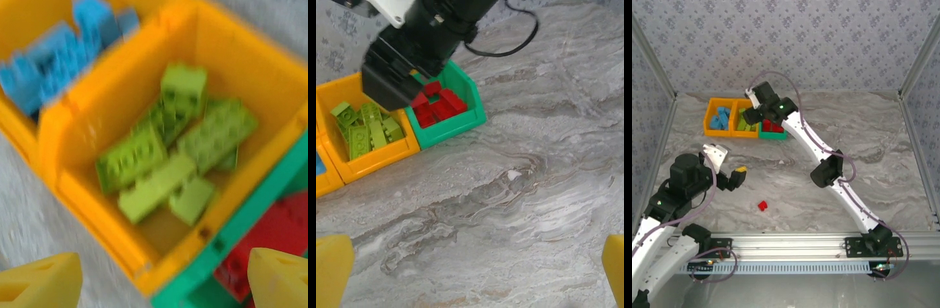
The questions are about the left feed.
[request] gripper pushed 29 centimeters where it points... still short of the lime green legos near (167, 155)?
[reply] no
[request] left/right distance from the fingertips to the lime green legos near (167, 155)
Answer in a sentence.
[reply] I need to move sideways to line up with the lime green legos near (167, 155), and the move is 0.4 centimeters right.
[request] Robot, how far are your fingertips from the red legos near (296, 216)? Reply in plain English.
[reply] Distance from the fingertips to the red legos near (296, 216): 12.0 centimeters.
